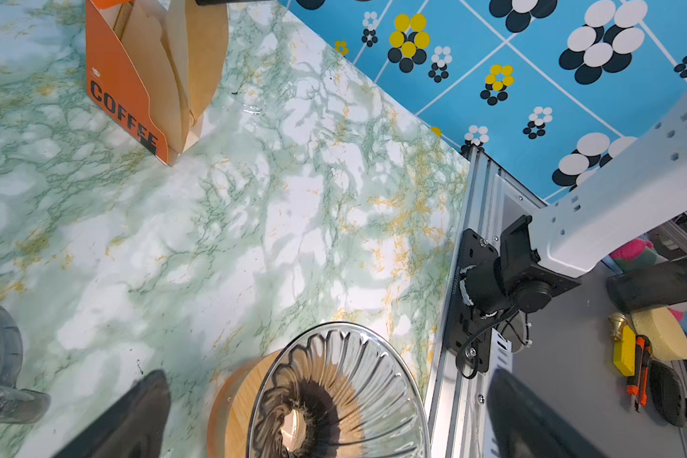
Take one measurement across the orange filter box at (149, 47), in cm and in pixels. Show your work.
Actual size ≈ 13.8 cm
Endpoints: (86, 48), (227, 47)
Size in pixels = √((227 - 86)² + (48 - 47)²) = 141 px
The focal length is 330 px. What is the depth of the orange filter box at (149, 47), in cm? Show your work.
Depth = focal length × actual size / size in pixels = 330 × 13.8 / 141 = 32.3 cm
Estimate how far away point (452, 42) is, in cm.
58.7
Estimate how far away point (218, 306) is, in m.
0.326
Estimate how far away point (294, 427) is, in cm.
23.3
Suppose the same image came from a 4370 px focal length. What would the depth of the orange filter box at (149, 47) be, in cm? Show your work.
Depth = focal length × actual size / size in pixels = 4370 × 13.8 / 141 = 427.7 cm
